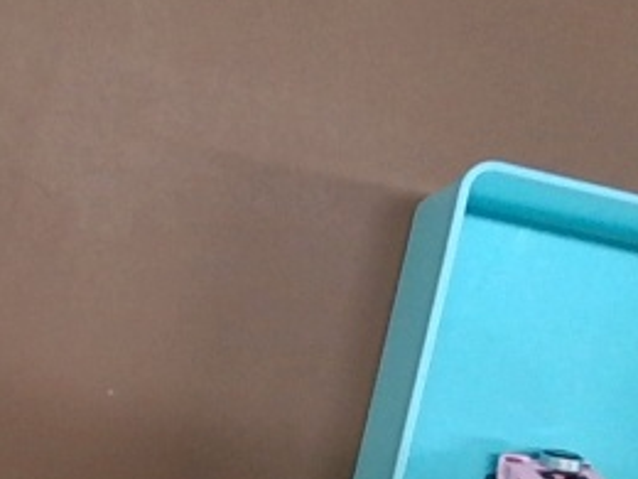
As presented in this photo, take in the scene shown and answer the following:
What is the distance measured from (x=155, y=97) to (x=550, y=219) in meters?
0.219

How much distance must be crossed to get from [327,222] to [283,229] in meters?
0.025

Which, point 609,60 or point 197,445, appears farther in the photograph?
point 609,60

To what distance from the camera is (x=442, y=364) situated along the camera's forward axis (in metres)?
0.542

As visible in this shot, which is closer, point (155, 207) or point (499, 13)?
point (155, 207)

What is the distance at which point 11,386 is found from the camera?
49.9 cm

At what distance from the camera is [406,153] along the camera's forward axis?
0.539 meters

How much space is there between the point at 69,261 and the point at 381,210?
0.568 feet

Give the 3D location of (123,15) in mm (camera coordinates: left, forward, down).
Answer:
(106, 511, -121)

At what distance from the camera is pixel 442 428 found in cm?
54.2

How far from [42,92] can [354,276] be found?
198 mm

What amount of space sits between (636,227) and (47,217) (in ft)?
0.994

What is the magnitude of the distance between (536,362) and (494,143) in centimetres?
12.3

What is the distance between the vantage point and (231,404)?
52.1cm

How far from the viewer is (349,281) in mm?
533

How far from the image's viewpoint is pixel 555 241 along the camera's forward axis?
552 millimetres

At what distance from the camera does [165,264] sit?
0.515 metres

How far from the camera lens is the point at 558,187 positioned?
44.8cm

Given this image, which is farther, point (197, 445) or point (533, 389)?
point (533, 389)

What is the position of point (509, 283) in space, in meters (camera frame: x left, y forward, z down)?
(-0.102, 0.548, 0.025)

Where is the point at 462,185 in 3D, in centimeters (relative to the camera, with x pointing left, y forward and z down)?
(-6.2, 44.3, -2.4)
